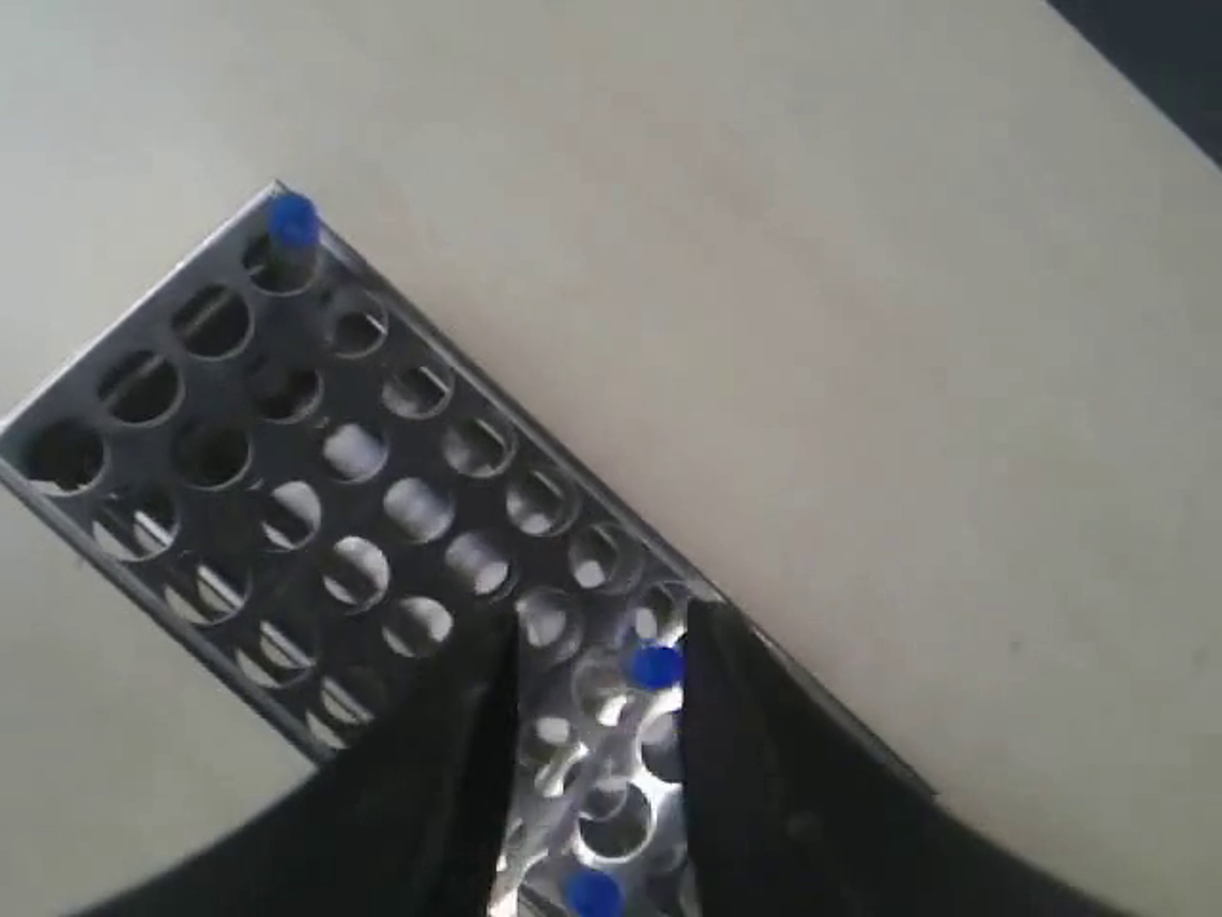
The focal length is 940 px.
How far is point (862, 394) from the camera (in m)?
0.385
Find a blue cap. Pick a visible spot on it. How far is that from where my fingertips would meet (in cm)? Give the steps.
Where the fingertips would meet: at (604, 668), depth ≈ 12.0 cm
Blue cap: at (600, 889), depth ≈ 23.5 cm
Forward = object depth − fingertip depth = 23.5 − 12.0 = 11.5 cm
Right of the fingertips ≈ -0.1 cm
Down from the fingertips ≈ 8.5 cm
Total distance = √(forward² + right² + down²) = √(11.5² + (-0.1)² + 8.5²) = 14.3 cm
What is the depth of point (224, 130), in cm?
35.9
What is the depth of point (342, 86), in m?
0.367
